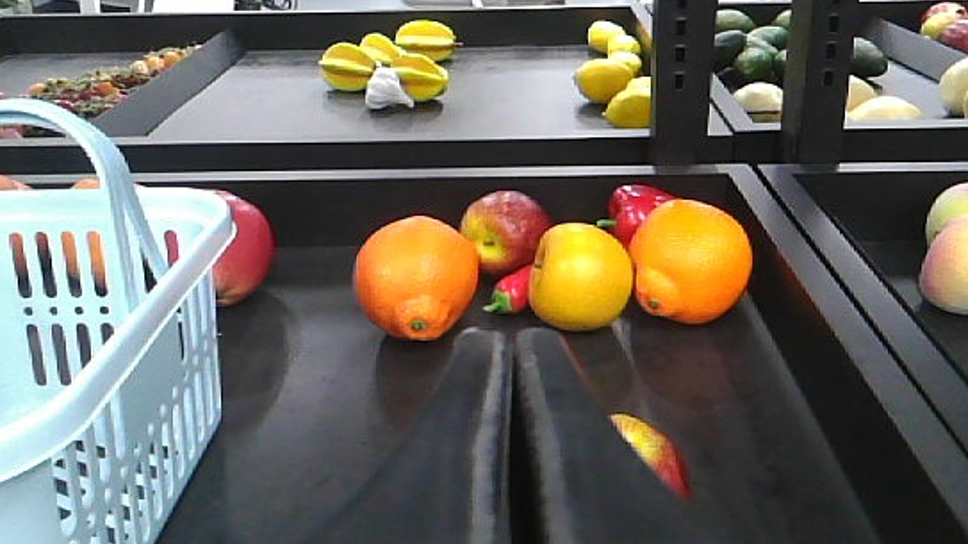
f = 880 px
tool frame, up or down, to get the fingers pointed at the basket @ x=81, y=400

The gripper should go down.

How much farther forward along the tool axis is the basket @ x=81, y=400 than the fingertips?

The basket @ x=81, y=400 is 0.201 meters ahead.

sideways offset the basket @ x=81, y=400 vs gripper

About 0.168 meters left.

